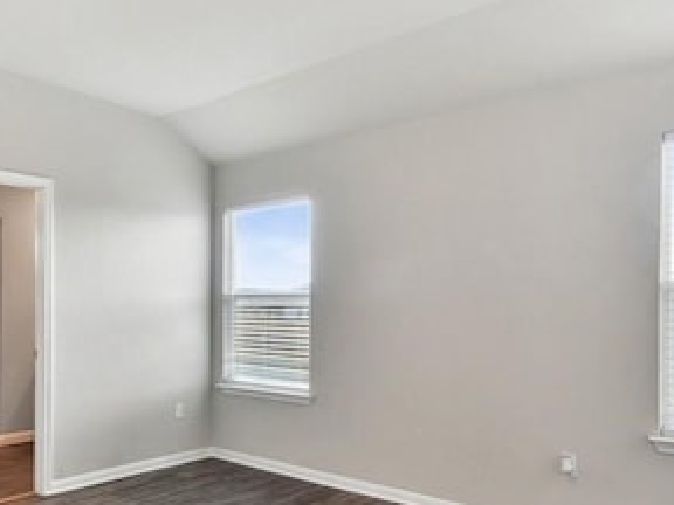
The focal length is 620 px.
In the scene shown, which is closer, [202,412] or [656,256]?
[656,256]

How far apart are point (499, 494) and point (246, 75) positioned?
10.00 ft

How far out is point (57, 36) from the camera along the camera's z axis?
11.1ft

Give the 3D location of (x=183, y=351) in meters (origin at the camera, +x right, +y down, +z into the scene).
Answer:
(-1.29, 0.83, 4.94)

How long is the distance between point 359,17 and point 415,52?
0.48 metres

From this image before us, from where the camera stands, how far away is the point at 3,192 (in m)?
5.83

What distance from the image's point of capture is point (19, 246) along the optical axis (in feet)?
19.1

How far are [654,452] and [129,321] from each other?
340 cm

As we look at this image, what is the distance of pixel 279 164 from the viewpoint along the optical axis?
494cm

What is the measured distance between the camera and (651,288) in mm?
3478

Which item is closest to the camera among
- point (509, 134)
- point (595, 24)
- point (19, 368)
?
point (595, 24)

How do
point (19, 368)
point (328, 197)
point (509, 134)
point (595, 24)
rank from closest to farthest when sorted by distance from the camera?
point (595, 24) → point (509, 134) → point (328, 197) → point (19, 368)

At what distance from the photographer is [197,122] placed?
4878 millimetres

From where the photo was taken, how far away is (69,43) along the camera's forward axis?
3.49 metres

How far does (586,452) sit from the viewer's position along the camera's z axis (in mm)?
3561

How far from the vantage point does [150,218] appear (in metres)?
4.75

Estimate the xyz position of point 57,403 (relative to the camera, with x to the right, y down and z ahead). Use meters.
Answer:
(-1.95, 1.05, 3.97)

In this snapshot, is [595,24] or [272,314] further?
[272,314]

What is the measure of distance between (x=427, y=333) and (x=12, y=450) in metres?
3.87

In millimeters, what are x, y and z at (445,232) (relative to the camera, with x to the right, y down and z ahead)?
(641, -105, 4138)

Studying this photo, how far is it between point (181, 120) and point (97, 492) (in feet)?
9.50

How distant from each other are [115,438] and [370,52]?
10.4 ft
